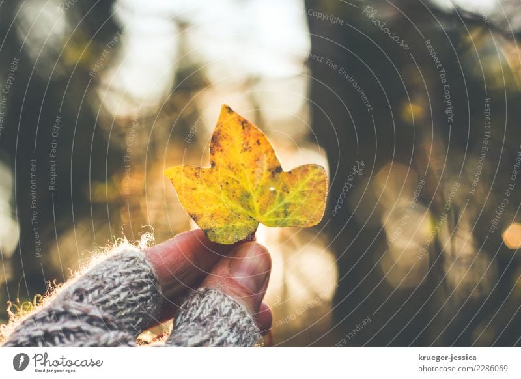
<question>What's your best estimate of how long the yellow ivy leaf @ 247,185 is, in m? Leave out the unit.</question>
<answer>0.066</answer>
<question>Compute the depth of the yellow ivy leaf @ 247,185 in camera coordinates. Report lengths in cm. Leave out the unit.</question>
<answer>23.8</answer>
